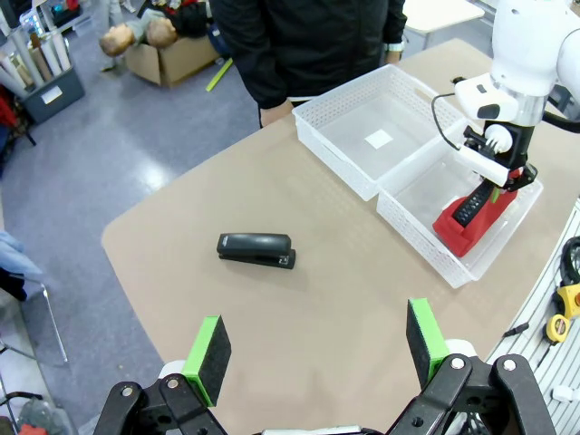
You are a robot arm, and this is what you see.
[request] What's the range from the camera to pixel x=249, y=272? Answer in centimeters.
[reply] 50.8 cm, roughly.
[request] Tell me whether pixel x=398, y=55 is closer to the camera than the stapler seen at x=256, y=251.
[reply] No
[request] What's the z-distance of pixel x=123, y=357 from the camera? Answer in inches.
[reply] Somewhere near 50.1 in.
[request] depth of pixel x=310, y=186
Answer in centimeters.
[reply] Around 58.8 cm.
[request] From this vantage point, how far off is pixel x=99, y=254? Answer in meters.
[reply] I'd estimate 1.532 m.
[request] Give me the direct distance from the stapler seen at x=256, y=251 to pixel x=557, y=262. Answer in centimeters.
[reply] The distance is about 75.8 cm.
